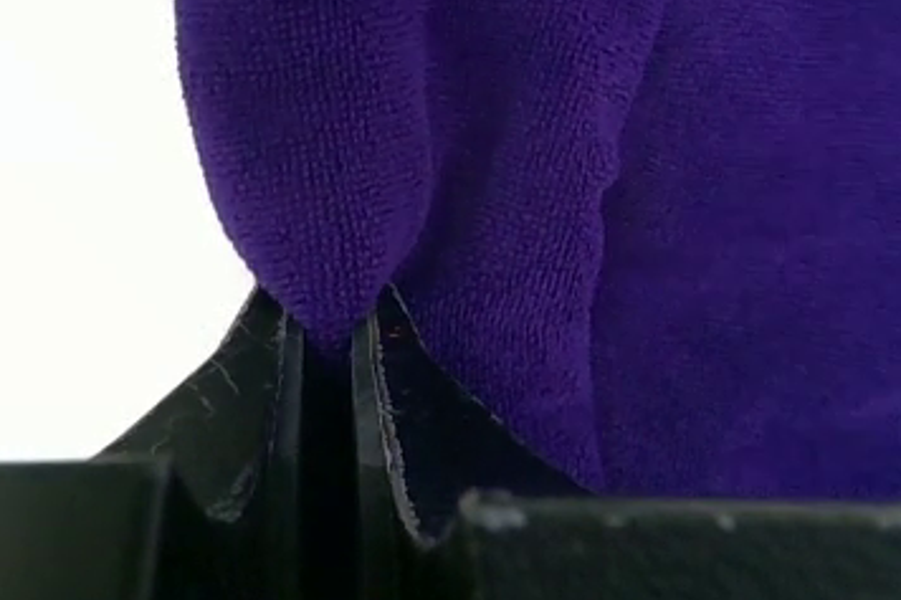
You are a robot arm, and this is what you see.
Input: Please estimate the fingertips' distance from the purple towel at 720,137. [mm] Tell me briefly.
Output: The purple towel at 720,137 lies roughly 66 mm from the fingertips.
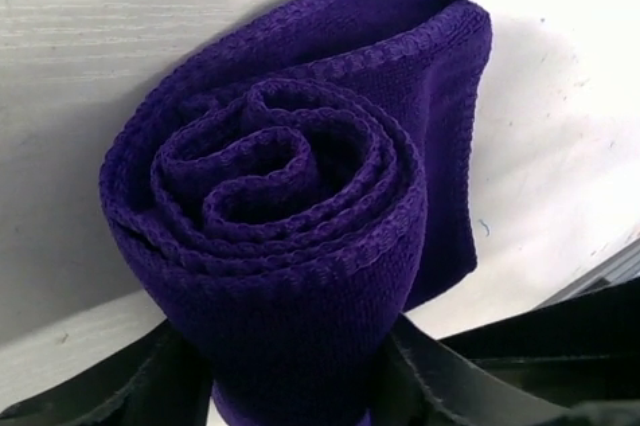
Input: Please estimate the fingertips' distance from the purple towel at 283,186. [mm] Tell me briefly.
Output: The purple towel at 283,186 lies roughly 60 mm from the fingertips.
